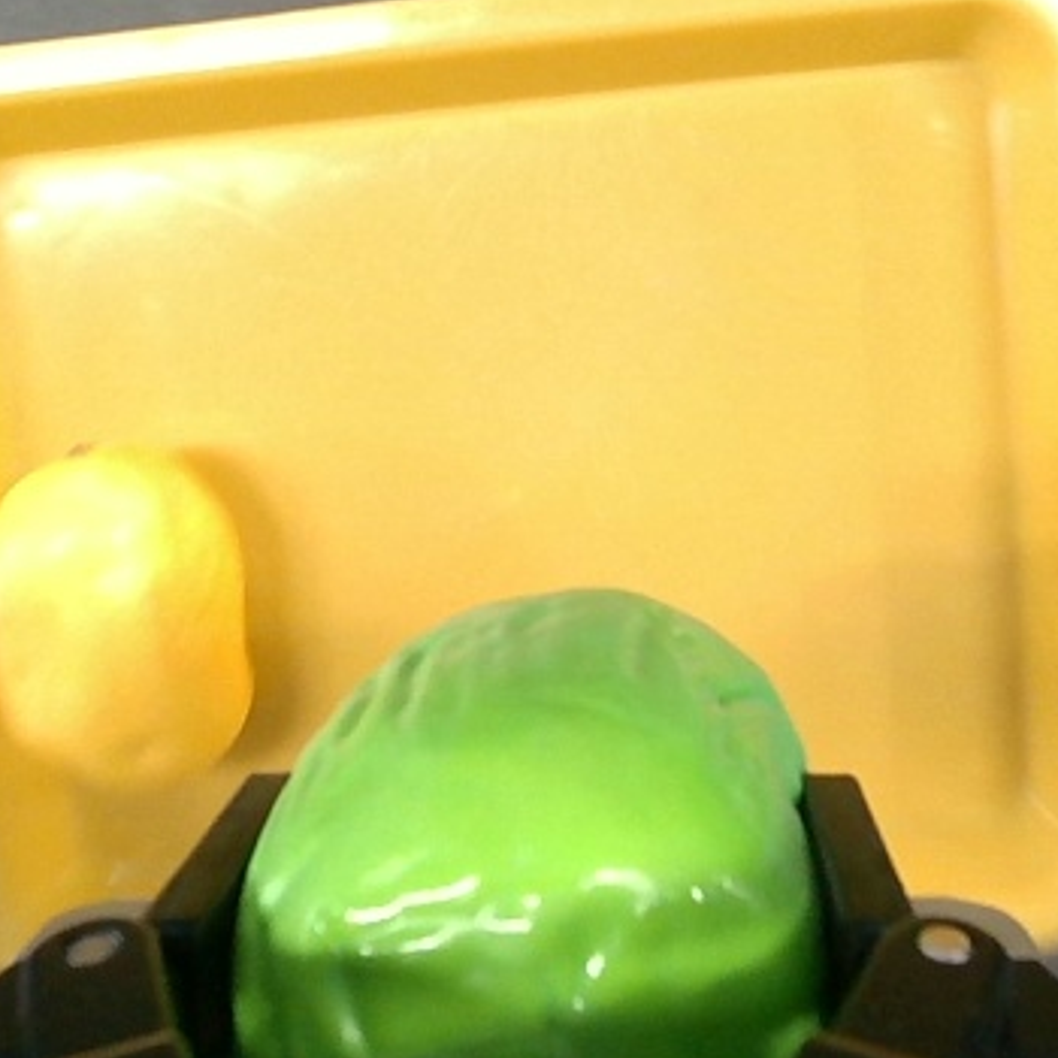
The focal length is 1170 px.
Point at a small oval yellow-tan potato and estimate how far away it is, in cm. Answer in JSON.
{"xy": [116, 575], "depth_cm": 27.6}
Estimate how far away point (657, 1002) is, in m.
0.109
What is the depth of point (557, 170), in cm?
31.5
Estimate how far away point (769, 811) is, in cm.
12.7
